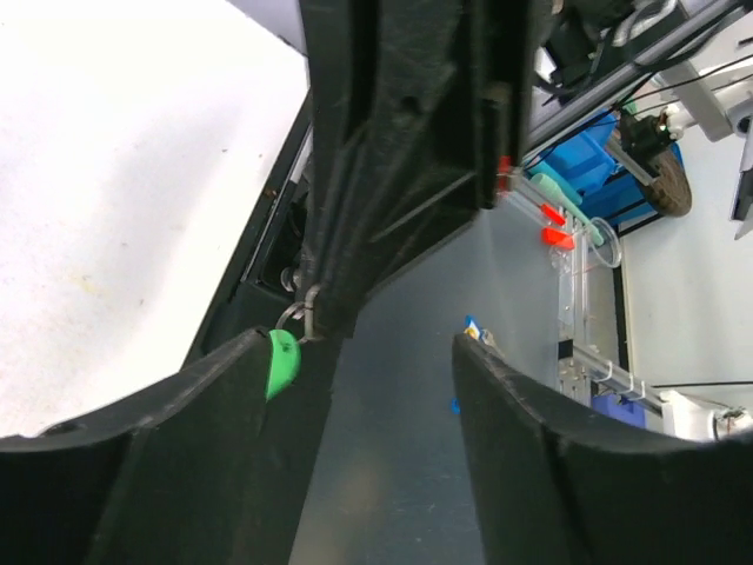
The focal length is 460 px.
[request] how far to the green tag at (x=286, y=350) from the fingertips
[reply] About 3.0 cm
